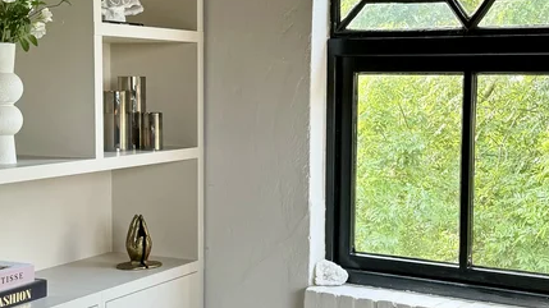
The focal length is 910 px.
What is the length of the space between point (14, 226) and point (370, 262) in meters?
1.19

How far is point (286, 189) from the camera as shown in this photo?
10.2 ft

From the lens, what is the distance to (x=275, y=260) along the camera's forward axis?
314cm

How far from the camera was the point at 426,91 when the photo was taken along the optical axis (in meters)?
2.96

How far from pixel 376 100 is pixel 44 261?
125 centimetres

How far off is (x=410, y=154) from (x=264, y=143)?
0.50 meters

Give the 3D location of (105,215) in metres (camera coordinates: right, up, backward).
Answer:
(-0.63, -0.23, -3.37)

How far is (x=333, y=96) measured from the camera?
3.11 metres

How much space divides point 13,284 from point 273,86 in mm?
1095

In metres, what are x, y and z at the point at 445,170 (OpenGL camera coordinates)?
(0.56, -0.05, -2.94)

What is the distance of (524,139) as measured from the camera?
2809 millimetres

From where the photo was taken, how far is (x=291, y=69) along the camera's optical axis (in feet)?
10.1

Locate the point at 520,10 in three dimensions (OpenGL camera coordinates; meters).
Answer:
(0.75, 0.44, -2.79)

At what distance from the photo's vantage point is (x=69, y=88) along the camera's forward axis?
2.79m

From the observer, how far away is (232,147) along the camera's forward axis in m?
3.21

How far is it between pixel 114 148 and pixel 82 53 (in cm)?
42

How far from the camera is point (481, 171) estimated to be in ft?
9.46

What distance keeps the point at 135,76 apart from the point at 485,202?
1313 mm

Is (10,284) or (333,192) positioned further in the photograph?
(333,192)
